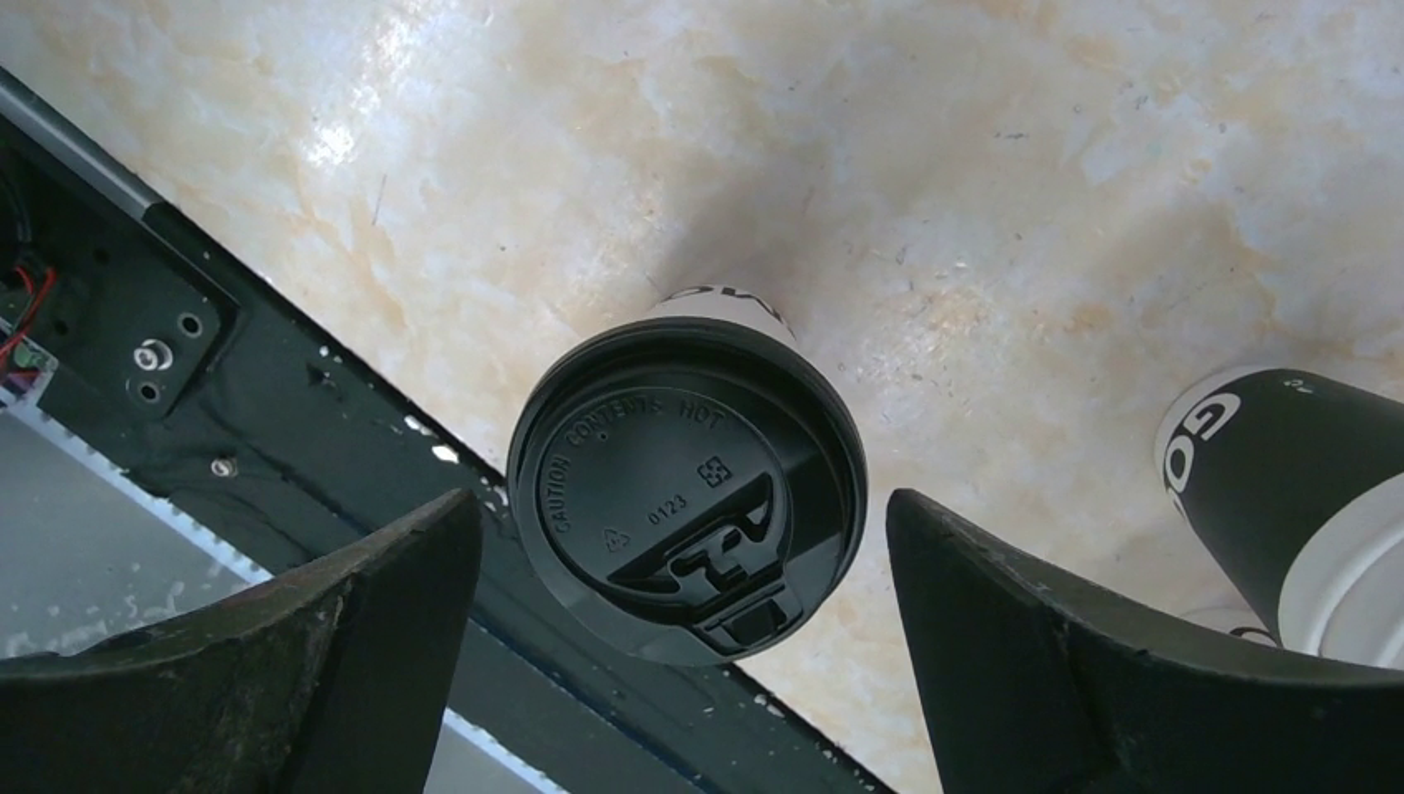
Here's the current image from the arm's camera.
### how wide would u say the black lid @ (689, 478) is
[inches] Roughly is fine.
3 in.

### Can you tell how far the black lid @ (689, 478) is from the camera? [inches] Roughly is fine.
6 in.

